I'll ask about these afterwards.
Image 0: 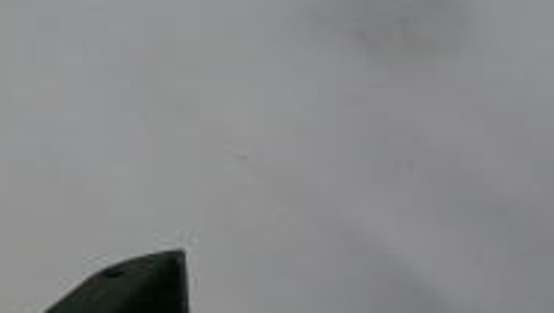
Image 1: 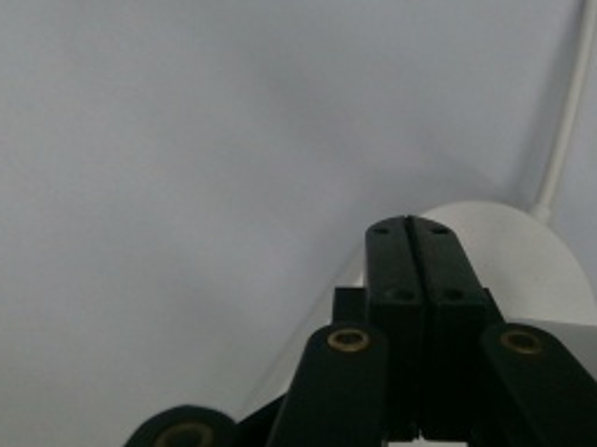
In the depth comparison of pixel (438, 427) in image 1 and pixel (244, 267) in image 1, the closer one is pixel (438, 427) in image 1.
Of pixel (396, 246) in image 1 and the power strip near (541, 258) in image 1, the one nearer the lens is pixel (396, 246) in image 1.
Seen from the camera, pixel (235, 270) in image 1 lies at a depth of 18.7cm.
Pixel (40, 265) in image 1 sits 17.6cm from the camera.
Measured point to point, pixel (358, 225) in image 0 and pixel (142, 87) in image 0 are 10.5cm apart.
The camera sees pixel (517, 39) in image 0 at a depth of 23.3cm.
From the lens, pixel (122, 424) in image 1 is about 17.5cm away.
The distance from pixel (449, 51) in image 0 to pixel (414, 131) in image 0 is 3.7cm.
